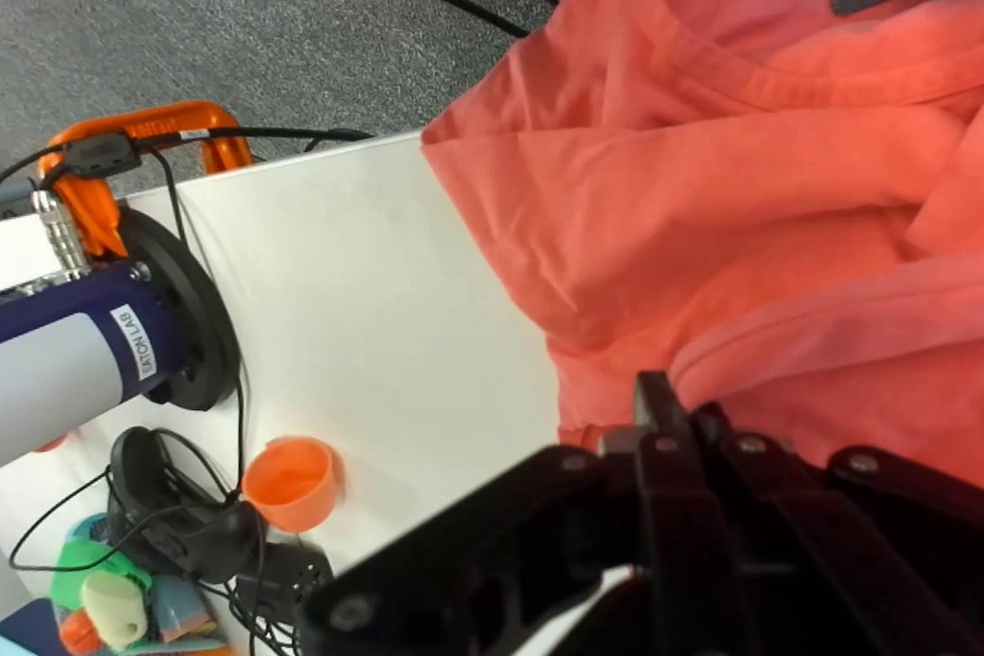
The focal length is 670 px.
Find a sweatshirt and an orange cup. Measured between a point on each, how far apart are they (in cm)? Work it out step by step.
Sweatshirt: at (779, 172), depth ≈ 21.0 cm
Orange cup: at (291, 483), depth ≈ 48.1 cm
Difference across the image ≈ 30.2 cm
Depth difference = 48.1 - 21.0 = 27.1 cm
Straight-line distance = √(difference across the image² + depth difference²) = √(30.2² + 27.1²) = 40.6 cm
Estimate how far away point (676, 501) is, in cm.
10.2
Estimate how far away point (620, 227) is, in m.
0.229
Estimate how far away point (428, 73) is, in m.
1.196
